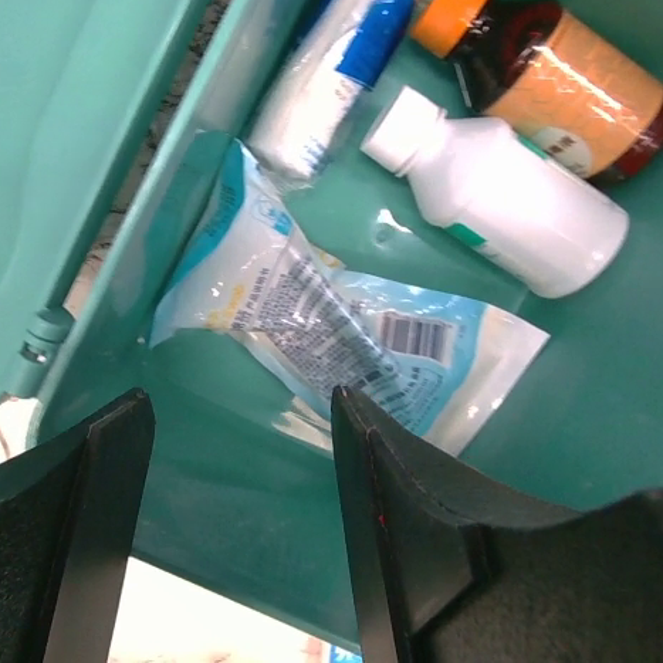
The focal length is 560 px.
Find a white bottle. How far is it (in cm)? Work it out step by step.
Location: (484, 183)
Edges: (385, 112), (601, 270)
Size in pixels = √((601 − 385)² + (270 − 112)²) = 268 px
Actual size ≈ 10.0 cm
Depth = focal length × actual size / size in pixels = 560 × 10.0 / 268 = 20.9 cm
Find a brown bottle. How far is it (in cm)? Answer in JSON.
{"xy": [535, 70], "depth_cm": 19.5}
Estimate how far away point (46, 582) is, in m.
0.08
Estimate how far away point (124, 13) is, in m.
0.13
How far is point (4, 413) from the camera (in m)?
0.25
